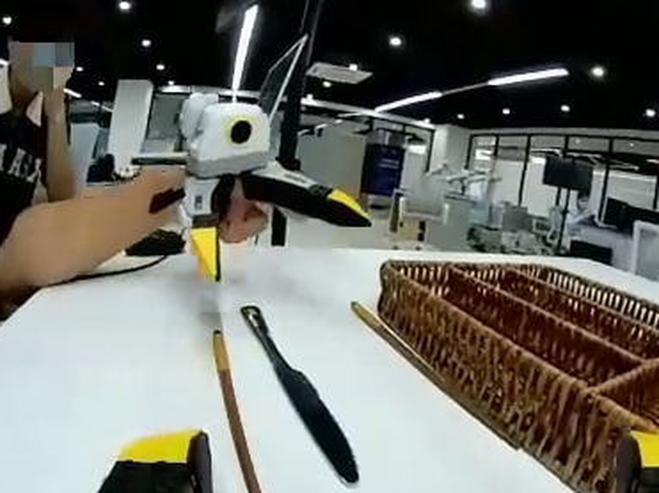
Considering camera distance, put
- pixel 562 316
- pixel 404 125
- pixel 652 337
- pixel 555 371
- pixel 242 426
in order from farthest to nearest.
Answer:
pixel 404 125
pixel 562 316
pixel 652 337
pixel 242 426
pixel 555 371

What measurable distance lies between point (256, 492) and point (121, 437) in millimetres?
81

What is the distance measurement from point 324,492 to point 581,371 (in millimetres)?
197

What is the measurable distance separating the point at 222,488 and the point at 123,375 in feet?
0.396

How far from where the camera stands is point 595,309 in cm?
28.2

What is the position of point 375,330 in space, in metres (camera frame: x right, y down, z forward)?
(0.041, 0.077, 0.332)

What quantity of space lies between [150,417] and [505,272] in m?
0.393

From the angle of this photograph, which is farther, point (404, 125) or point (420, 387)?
point (404, 125)

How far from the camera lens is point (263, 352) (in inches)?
10.90

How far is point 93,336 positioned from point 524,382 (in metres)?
0.313

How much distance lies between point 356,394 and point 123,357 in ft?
0.562

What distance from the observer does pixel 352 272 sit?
55.0 cm

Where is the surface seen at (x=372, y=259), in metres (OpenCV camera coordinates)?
(0.074, 0.023, 0.644)

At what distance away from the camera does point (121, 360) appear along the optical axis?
9.06 inches

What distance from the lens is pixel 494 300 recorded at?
314 millimetres

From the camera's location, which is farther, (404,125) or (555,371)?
(404,125)

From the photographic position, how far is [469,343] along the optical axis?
22.0cm

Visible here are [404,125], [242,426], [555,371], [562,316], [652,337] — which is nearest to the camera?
[555,371]

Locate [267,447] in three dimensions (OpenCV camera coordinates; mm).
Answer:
(-36, 101, 170)

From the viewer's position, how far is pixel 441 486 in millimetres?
144

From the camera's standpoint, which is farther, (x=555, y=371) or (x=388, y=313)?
(x=388, y=313)

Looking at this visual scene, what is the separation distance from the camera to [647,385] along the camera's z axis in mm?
157

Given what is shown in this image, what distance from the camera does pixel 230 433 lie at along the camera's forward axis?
17.7 centimetres
